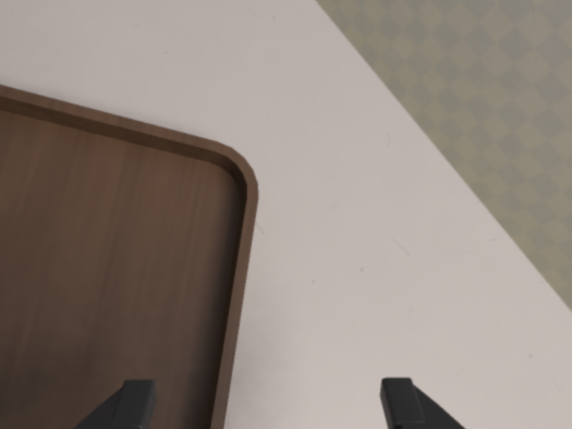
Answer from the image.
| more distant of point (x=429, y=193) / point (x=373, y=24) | point (x=373, y=24) |
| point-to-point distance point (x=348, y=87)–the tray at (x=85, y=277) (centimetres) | 14.9 |
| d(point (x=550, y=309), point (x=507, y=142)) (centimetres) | 42.0 |
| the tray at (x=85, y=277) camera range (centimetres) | 20.1 |
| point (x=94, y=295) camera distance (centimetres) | 20.0 |
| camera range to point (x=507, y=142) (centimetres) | 64.4 |
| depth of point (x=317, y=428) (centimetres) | 21.4 |
